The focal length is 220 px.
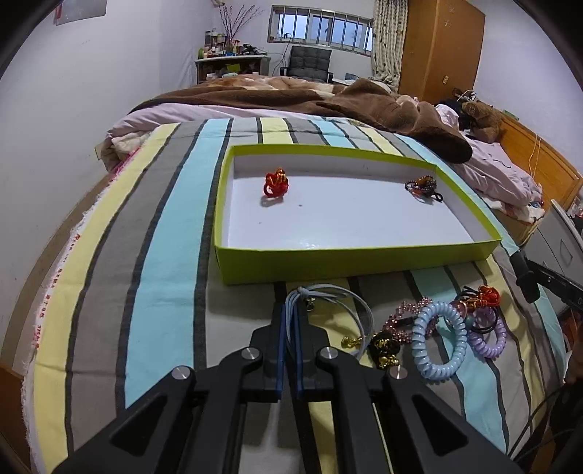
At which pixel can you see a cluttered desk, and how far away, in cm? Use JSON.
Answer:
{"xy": [233, 61], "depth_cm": 174.7}

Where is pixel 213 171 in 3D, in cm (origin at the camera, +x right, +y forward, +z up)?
(-8.4, 23.3, 9.0)

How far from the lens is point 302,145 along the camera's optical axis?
0.23 meters

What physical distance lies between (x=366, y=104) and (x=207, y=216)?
0.74m

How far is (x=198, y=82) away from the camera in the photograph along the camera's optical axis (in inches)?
69.03

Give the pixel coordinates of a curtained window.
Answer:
(321, 31)

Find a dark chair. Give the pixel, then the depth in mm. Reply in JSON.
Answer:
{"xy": [310, 61], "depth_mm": 1780}

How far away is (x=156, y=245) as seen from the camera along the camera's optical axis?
15.5 centimetres

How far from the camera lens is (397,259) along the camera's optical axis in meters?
0.14

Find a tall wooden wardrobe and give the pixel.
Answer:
(437,47)

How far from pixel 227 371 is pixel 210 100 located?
754 mm

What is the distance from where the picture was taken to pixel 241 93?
608 millimetres

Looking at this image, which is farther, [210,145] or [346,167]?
[210,145]

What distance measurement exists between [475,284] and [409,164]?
0.574 ft

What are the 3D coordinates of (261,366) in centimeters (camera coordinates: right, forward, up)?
(-0.9, 7.0, -4.0)

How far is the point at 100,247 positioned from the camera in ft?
0.48

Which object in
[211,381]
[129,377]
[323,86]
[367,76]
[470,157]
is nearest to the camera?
[211,381]

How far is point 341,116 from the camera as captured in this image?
57.9 centimetres

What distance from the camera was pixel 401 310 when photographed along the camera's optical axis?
0.13m

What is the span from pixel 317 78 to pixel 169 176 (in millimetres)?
2458

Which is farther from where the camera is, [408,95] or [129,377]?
[408,95]
